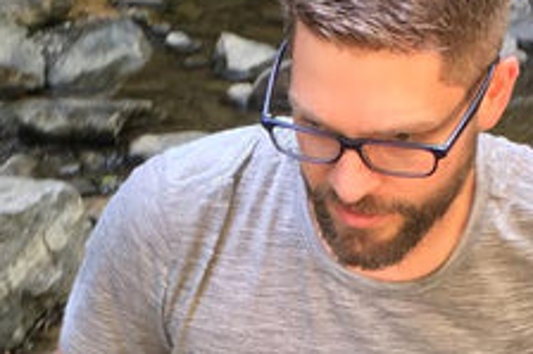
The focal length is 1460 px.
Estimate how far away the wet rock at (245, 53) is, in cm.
846.9
